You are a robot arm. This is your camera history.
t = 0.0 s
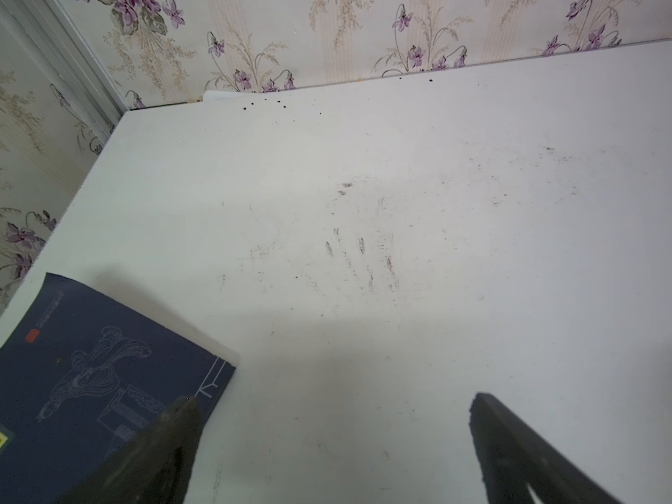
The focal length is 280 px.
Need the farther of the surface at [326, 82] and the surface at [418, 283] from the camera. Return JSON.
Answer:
{"estimate": "surface at [326, 82]"}
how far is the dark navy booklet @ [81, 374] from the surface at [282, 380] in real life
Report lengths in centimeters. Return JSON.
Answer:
{"estimate_cm": 12.5}
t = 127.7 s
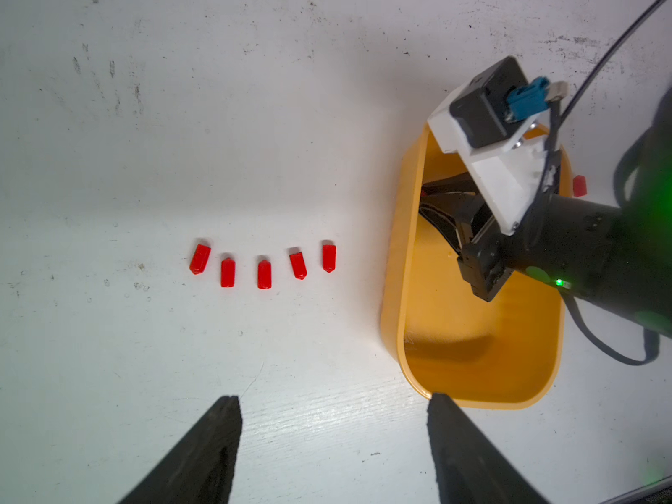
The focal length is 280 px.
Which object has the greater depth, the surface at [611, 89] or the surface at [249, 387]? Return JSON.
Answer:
{"estimate": "surface at [611, 89]"}
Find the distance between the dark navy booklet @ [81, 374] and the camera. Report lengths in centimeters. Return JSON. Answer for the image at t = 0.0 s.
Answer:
{"estimate_cm": 17.5}
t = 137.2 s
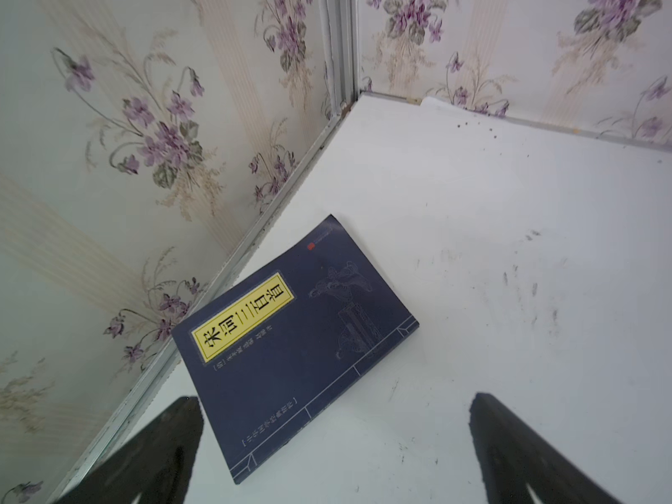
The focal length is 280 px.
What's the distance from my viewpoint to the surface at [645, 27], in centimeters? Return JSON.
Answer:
{"estimate_cm": 30.9}
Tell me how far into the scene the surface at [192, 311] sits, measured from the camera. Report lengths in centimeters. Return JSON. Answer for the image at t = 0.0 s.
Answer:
{"estimate_cm": 20.1}
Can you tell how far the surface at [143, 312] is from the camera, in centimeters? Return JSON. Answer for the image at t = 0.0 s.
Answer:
{"estimate_cm": 20.5}
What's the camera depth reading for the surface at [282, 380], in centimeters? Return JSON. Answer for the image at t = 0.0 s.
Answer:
{"estimate_cm": 17.0}
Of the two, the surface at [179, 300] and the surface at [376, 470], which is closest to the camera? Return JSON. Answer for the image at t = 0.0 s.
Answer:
{"estimate": "surface at [376, 470]"}
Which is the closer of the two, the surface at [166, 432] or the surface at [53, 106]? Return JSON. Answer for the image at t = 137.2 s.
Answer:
{"estimate": "surface at [166, 432]"}
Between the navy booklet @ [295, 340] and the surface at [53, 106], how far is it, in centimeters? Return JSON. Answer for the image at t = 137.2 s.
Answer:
{"estimate_cm": 23.5}
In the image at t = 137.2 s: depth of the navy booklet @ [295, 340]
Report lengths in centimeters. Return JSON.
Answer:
{"estimate_cm": 24.9}
